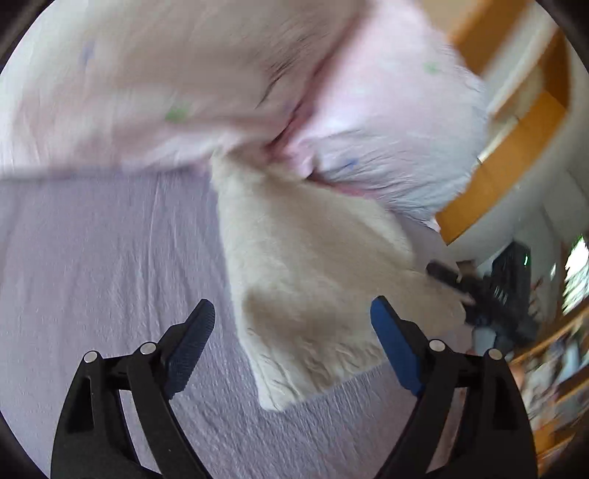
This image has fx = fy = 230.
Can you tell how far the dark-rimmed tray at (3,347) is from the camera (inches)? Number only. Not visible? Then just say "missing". missing
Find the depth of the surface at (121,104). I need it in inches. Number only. 5.1
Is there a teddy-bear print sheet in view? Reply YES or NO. NO.
